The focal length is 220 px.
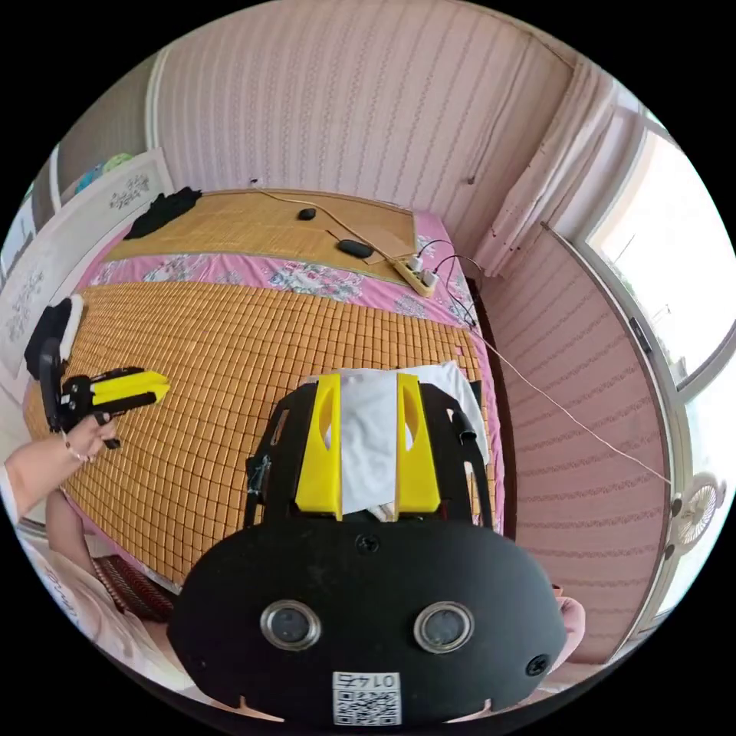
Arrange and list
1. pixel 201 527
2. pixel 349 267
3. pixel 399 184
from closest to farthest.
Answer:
pixel 201 527
pixel 349 267
pixel 399 184

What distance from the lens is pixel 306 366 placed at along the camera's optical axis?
0.452 metres

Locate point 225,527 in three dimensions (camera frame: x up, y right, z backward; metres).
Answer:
(-0.260, -0.243, -0.268)

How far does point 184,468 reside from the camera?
293mm

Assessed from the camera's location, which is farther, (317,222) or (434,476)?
(317,222)

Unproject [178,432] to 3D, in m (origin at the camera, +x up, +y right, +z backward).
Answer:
(-0.112, -0.370, -0.320)

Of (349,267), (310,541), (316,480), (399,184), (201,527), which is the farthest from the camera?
(399,184)

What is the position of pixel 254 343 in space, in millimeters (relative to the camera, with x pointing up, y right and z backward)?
(73, -254, -453)

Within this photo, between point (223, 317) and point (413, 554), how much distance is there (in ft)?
1.966

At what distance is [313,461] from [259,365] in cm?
42.1

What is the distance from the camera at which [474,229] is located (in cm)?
124.4

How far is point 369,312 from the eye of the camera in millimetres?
572

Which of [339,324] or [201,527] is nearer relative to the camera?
[201,527]

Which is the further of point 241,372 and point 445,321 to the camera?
point 445,321

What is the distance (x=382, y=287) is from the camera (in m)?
0.645

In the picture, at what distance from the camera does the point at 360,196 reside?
1091mm

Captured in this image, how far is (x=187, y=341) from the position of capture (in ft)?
1.357

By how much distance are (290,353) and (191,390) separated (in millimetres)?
236

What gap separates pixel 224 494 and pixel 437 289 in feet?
2.723

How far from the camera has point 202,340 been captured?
1.394 feet

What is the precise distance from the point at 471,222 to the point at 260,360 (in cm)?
163.9

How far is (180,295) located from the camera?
0.472 m

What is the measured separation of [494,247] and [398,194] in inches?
28.23
